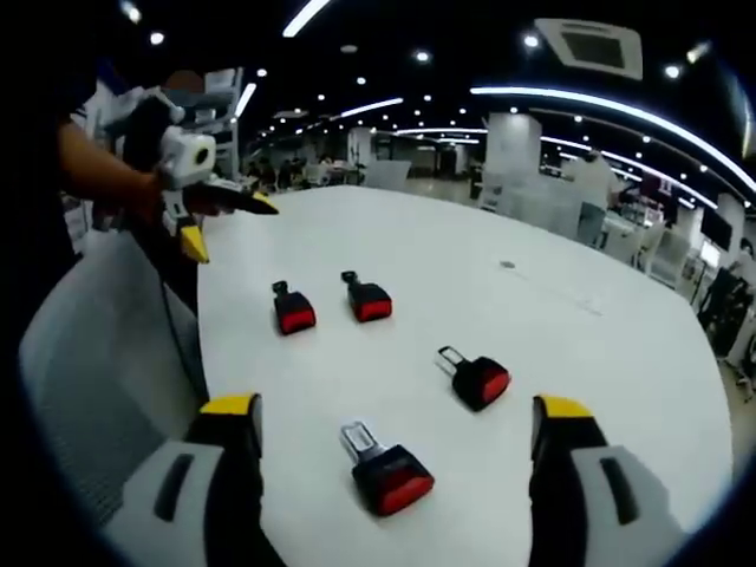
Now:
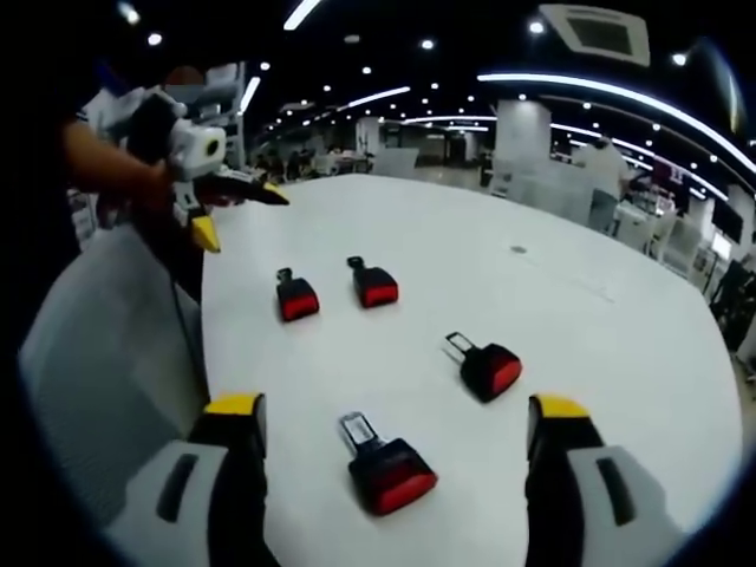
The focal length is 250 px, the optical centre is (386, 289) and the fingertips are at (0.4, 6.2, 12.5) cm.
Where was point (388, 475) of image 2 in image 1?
[389, 479]
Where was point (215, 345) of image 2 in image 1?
[213, 357]
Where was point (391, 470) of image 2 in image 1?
[392, 475]
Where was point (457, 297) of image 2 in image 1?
[448, 311]
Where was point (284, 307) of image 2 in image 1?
[281, 321]
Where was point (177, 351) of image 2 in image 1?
[170, 361]
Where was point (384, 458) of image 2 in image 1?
[384, 464]
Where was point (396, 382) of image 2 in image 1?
[392, 393]
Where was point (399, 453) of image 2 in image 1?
[399, 458]
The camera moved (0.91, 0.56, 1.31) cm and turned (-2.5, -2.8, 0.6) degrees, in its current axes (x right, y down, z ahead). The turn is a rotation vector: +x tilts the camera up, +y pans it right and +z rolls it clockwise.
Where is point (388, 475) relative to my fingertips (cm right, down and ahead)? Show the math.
In image 1: (389, 479)
Lens distortion: noticeable, but triangulation still works here
Corrected for the turn = (389, 479) rotated by (2.5, 2.8, -0.6) degrees = (403, 463)
Disparity in x = 403 - 388 = 15 px
Pixels from centre = 403 - 386 = 17 px
Depth = (focal length * move right - pixels from centre * move ahead) / disparity = (250 * 0.91 - 17 * 1.31) / 15 = (227.5 - 22.27) / 15 = 205.23 / 15 = 13.7 cm
Right of the camera ~ 0.2 cm
Down from the camera ~ 12.8 cm
From the fingertips = (right, down, depth) - fingertips = (0.2, 12.8, 13.7) - (0.4, 6.2, 12.5) = (-0.2, 6.6, 1.2) cm
Would closing now pinch that exact spot? no
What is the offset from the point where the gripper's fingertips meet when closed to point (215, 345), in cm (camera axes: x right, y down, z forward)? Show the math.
In image 1: (213, 357)
Lens distortion: too large to triangulate
Estimated depth ~ 26.1 cm
Right of the camera ~ -22.0 cm
Down from the camera ~ 7.2 cm
From the fingertips = (right, down, depth) - fingertips = (-22.0, 7.2, 26.1) - (0.4, 6.2, 12.5) = (-22.4, 1.0, 13.6) cm
Would closing now pinch that exact spot? no
